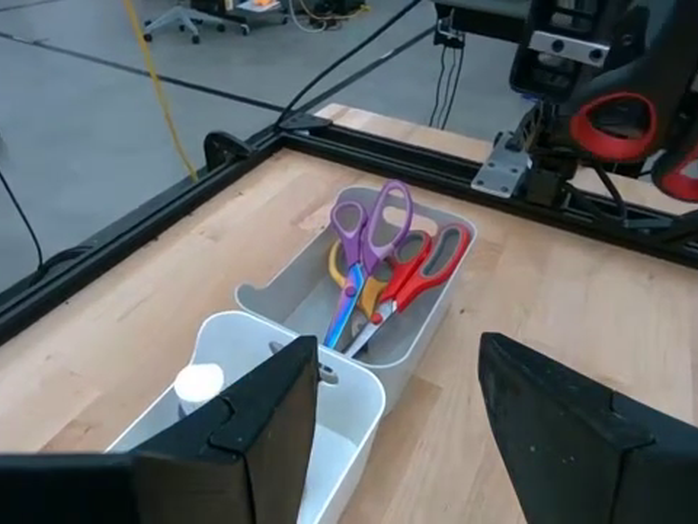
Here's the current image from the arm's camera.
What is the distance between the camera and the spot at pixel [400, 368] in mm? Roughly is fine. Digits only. 319
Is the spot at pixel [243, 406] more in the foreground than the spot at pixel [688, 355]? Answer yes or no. Yes
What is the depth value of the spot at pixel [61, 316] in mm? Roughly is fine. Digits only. 430
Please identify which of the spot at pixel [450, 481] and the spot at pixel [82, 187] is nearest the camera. spot at pixel [450, 481]
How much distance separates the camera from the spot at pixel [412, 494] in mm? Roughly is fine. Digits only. 316
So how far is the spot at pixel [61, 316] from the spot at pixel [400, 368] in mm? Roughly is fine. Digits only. 319
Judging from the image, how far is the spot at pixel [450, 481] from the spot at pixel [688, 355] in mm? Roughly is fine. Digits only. 259
